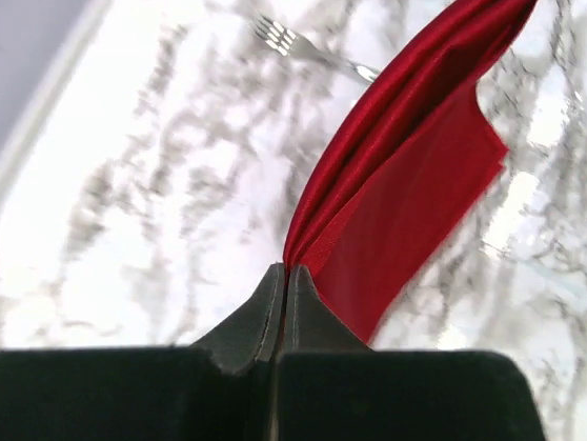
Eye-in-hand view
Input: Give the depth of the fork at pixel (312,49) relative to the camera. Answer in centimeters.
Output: Somewhere near 38.6 cm.
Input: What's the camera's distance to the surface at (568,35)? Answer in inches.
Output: Around 14.4 in.
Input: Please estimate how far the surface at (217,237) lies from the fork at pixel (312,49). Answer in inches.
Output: 7.7 in
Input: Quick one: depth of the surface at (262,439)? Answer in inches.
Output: The depth is 2.5 in.
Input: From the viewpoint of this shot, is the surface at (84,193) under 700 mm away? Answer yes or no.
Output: yes
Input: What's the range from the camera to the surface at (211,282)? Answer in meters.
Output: Close to 0.378 m.
